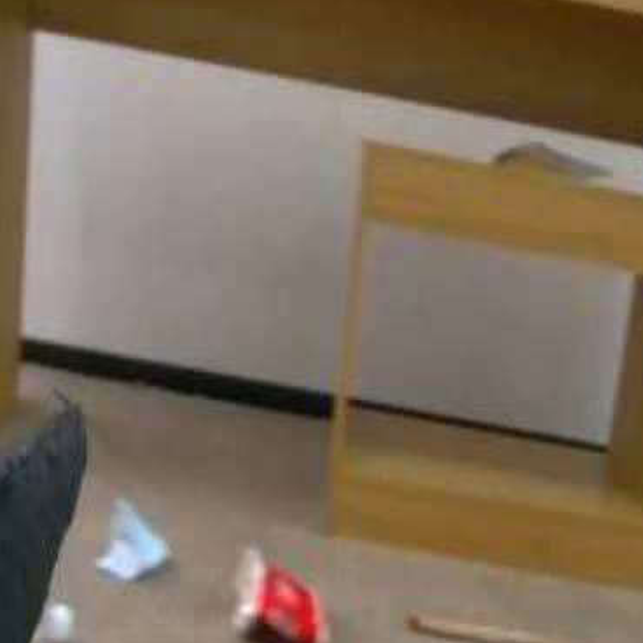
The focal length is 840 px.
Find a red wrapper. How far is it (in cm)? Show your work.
Pixel: (276, 610)
Edges: (236, 583), (327, 642)
Span in pixels = sqrt((327 - 236)^2 + (642 - 583)^2) = 108 px
Actual span ≈ 13.0 cm
Distance = focal length * actual span / span in pixels = 840 * 13.0 / 108 = 101.1 cm
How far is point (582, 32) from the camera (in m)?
1.578
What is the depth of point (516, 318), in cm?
196.1
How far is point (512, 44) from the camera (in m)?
1.585
